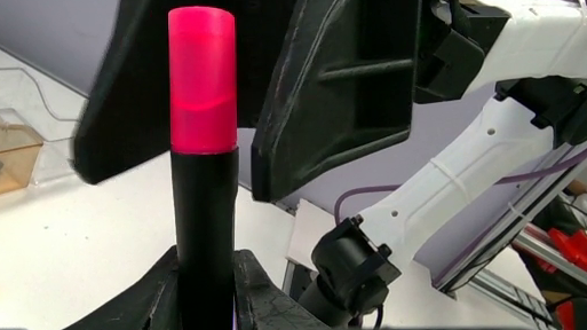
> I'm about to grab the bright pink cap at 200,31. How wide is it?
15 millimetres
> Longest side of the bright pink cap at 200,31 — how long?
33 millimetres
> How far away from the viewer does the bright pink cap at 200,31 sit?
99 millimetres
